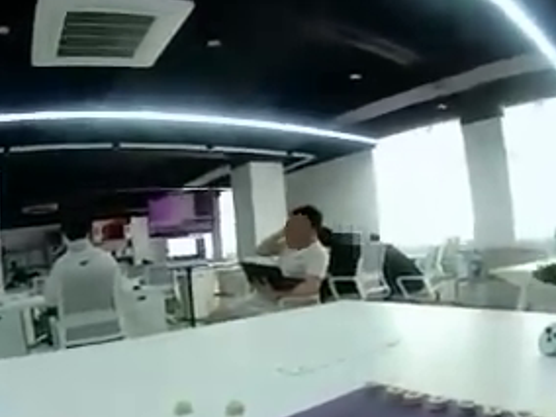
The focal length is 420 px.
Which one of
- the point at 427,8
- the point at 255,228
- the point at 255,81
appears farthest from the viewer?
the point at 255,228

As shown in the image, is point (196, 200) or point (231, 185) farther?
point (231, 185)

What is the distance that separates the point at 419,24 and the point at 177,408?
11.507 feet

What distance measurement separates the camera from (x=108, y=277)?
2.67 m

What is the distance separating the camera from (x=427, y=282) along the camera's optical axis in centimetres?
424.4

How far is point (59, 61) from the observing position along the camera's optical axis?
2.54 metres

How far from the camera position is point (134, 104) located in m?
4.09

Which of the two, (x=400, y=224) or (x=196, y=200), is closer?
(x=196, y=200)

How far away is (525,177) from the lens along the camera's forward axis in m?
4.45

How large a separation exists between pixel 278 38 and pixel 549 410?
131.99 inches

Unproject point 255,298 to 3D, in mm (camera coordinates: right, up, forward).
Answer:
(-152, -613, 2769)

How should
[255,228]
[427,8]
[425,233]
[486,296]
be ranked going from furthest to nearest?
[255,228] → [425,233] → [486,296] → [427,8]

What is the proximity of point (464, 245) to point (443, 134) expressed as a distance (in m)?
1.55

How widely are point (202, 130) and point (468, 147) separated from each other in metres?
3.54

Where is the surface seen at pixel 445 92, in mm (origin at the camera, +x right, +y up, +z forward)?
(1936, 1412, 4447)

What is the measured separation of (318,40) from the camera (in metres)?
3.38

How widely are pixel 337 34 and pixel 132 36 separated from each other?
1.70 m

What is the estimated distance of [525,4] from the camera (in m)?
2.53

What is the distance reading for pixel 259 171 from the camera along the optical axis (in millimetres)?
6604

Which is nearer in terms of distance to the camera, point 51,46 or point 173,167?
point 51,46

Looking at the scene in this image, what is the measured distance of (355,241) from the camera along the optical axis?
13.663ft

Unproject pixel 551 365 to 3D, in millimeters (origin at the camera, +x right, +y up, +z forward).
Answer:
(468, -236, 550)

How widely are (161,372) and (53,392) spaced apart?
21.4cm
